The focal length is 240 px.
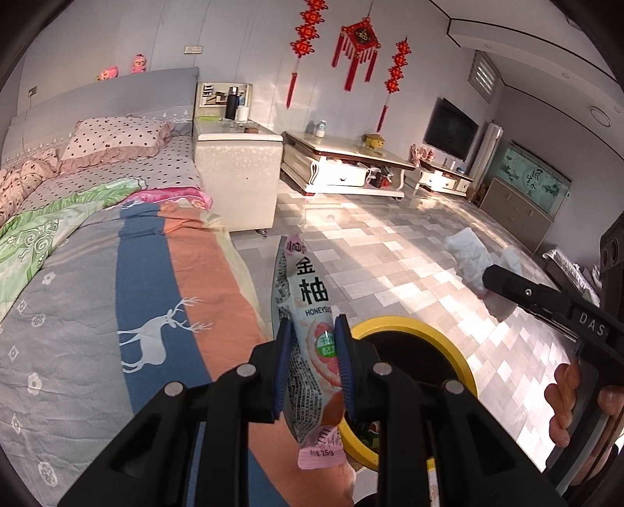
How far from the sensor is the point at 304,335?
0.117 m

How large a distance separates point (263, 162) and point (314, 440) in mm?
1251

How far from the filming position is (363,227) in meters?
1.839

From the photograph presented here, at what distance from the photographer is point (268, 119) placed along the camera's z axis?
2.004 meters

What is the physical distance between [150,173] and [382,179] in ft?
7.209

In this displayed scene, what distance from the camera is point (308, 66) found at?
1.741m

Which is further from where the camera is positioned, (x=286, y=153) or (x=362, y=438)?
(x=286, y=153)

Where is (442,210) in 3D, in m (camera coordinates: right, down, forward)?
(1.784, -0.767, 2.883)

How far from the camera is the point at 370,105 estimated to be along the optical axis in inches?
91.08

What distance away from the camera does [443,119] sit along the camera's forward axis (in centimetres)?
285.0

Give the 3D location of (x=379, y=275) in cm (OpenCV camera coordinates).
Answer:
(40.6, 5.5, 140.8)

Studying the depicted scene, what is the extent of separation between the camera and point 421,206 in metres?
2.699

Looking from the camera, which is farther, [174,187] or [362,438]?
[174,187]

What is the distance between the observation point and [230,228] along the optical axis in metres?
1.315

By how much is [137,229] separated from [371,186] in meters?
2.299

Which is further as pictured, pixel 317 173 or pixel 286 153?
pixel 286 153

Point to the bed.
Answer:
(78, 293)

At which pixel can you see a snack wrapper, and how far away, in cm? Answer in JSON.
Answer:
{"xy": [309, 312], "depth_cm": 12.2}

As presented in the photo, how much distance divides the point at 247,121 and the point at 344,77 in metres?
1.419
